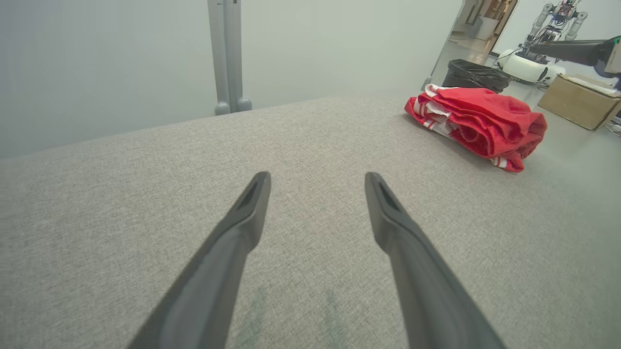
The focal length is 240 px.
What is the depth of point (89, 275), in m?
0.148
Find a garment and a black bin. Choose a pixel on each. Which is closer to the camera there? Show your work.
Garment: at (482, 118), depth ~ 31.5 cm
Black bin: at (471, 75), depth ~ 104.3 cm
Compare the depths: 31.5 < 104.3
Closer to the camera: garment
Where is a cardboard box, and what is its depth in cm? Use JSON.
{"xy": [563, 98], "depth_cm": 178.2}
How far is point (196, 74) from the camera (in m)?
0.549
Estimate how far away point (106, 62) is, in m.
0.438
